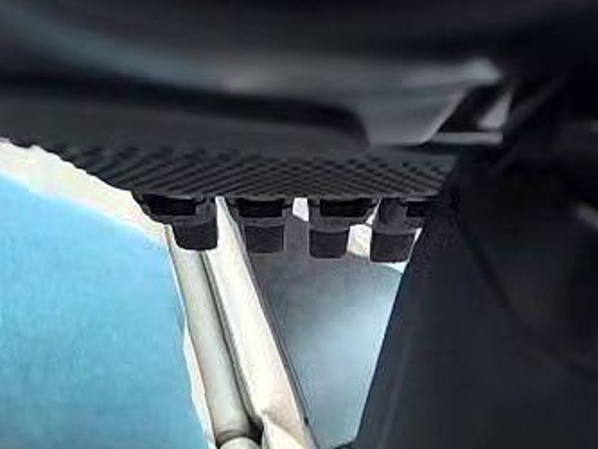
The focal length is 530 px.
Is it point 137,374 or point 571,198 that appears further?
point 137,374

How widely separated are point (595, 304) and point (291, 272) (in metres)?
0.951

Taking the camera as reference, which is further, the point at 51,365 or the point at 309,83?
the point at 51,365

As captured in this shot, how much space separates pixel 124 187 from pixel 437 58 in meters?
0.062

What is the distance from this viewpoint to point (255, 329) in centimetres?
74.4

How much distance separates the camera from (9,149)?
0.831 m

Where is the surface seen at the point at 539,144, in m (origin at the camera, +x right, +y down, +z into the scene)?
(0.022, -0.007, 0.049)

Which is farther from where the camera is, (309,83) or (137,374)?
(137,374)

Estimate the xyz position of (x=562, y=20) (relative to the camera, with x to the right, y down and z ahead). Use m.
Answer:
(0.021, -0.016, 0.044)

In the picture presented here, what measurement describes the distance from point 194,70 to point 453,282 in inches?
1.30

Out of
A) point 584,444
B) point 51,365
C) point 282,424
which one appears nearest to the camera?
point 584,444

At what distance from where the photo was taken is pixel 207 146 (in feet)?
0.212

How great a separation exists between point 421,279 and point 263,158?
0.088 ft

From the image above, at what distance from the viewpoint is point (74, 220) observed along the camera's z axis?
1.746 feet

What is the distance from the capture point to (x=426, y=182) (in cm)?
6.9

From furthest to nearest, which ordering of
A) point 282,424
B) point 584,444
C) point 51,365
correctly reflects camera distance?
1. point 282,424
2. point 51,365
3. point 584,444

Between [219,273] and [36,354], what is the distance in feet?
1.372

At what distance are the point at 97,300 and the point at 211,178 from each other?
0.408 meters

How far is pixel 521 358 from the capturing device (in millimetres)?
48

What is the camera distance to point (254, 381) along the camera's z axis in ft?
2.248

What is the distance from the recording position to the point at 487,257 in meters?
0.052

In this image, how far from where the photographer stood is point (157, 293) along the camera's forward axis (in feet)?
1.728

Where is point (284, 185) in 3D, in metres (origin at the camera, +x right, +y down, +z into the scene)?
(-0.002, -0.006, 0.086)
